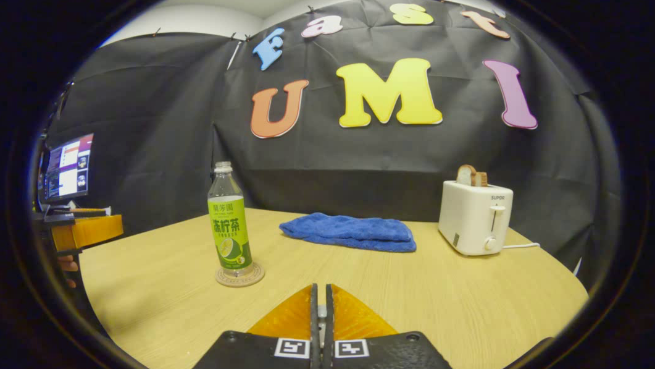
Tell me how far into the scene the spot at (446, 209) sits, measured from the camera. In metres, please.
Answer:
Roughly 0.469 m from the viewpoint.
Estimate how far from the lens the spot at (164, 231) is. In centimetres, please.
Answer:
Roughly 47.9 cm.
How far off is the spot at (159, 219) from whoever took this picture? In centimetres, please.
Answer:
67.5 cm from the camera.
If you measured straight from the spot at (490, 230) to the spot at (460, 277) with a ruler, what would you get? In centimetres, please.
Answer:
Somewhere around 13.8 cm.
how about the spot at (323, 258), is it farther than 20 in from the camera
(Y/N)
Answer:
N.
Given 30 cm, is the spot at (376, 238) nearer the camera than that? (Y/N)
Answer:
N.
